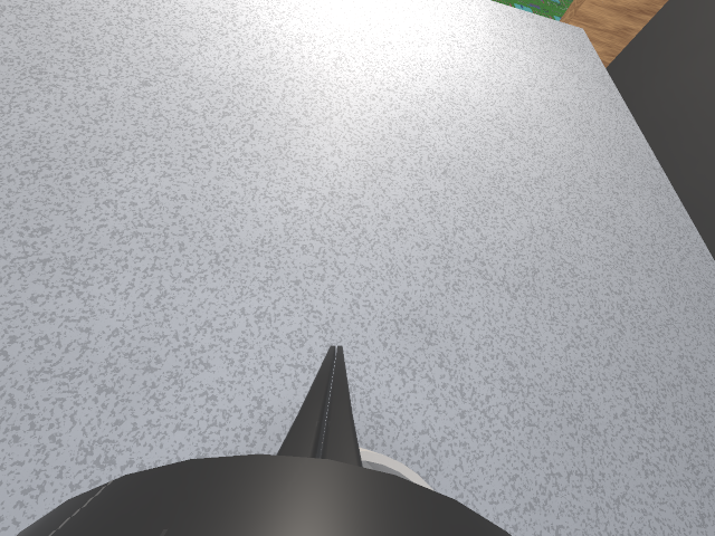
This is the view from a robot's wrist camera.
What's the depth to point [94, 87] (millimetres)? Approximately 255mm.
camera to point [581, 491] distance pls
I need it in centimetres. Approximately 20.1cm.
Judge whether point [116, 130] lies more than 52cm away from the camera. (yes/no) No.
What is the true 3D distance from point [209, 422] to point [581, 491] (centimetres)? Approximately 23.6cm.
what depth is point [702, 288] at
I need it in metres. Approximately 0.313m.
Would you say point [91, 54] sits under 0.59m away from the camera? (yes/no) Yes.
